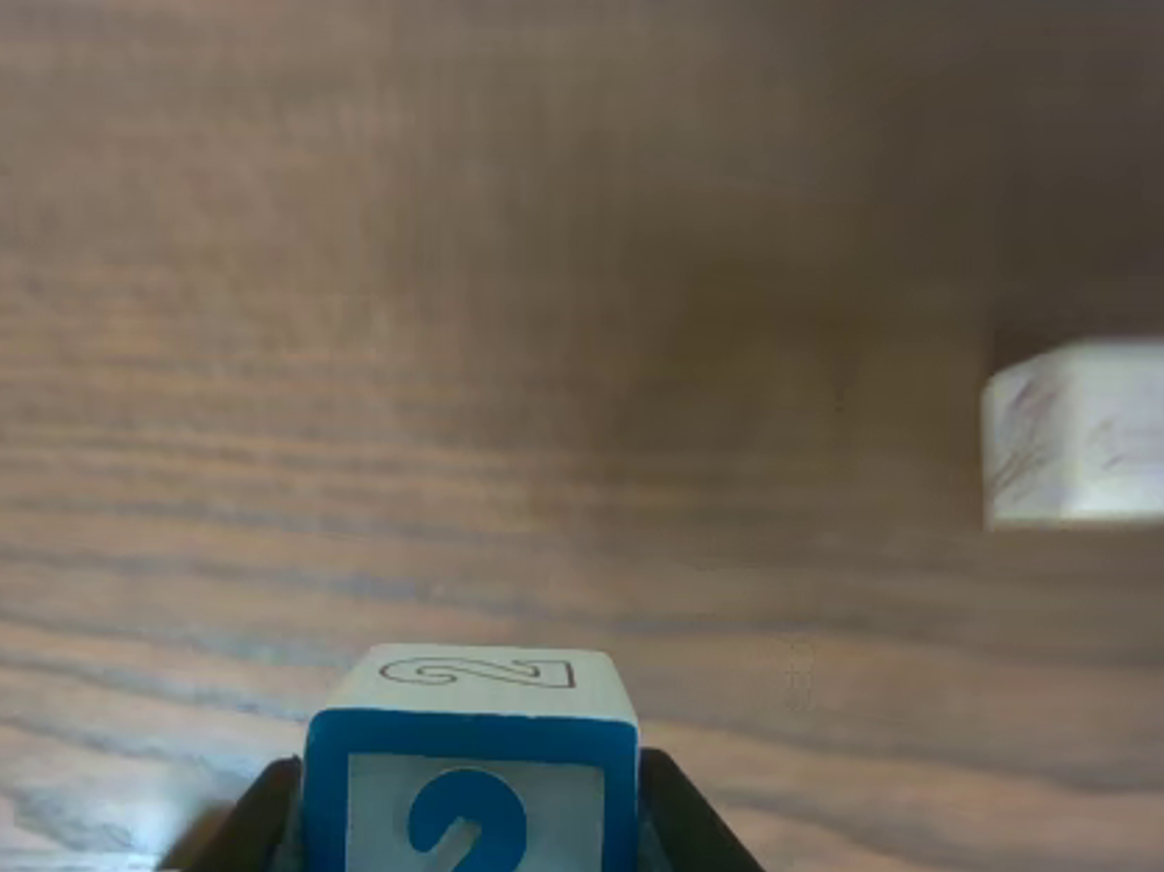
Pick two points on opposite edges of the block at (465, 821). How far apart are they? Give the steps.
Real span ~ 2.9 cm
Opposite edges: (304, 821), (633, 821)
Apparent span = 633 - 304 = 329 px
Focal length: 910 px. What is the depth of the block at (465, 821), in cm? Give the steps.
Distance = focal length * real span / apparent span = 910 * 2.9 / 329 = 8.0 cm
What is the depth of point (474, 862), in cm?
7.7
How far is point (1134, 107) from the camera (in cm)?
19.3
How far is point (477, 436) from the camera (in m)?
0.197
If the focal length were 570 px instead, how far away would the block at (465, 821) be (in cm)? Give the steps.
Distance = focal length * real span / apparent span = 570 * 2.9 / 329 = 5.0 cm
